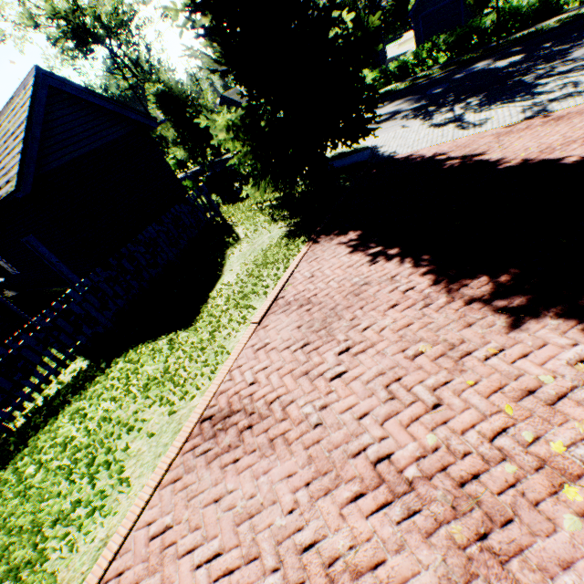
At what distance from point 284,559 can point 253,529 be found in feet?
1.39

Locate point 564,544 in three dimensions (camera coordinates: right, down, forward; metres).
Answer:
(1.90, 1.76, 2.04)

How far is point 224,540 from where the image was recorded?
291 centimetres

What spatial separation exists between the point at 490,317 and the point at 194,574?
4.29 metres

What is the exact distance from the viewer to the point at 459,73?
57.1 ft

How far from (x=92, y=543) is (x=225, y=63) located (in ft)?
39.0

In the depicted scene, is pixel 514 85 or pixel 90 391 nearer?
pixel 90 391

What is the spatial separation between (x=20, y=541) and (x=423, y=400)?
17.5ft

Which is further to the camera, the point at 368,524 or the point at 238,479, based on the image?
the point at 238,479

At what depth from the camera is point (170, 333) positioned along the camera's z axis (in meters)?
6.70

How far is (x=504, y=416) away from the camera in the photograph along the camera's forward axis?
278 centimetres

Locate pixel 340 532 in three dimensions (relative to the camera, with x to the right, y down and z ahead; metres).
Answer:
(0.43, 2.13, 2.59)

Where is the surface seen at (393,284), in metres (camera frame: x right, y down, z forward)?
(1.74, -0.13, 4.99)

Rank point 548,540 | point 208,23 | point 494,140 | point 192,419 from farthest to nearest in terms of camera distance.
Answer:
point 494,140
point 208,23
point 192,419
point 548,540

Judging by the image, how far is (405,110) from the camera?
53.0ft

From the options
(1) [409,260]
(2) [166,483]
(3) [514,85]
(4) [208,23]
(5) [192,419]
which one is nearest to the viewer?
(2) [166,483]

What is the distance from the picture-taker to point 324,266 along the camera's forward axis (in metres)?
6.39

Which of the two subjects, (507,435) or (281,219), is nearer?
(507,435)

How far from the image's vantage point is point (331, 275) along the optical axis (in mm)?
6004

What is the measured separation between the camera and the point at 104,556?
10.6 feet

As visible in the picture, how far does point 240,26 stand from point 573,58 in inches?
528

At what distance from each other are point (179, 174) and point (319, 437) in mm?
40418

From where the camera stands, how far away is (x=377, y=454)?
296cm
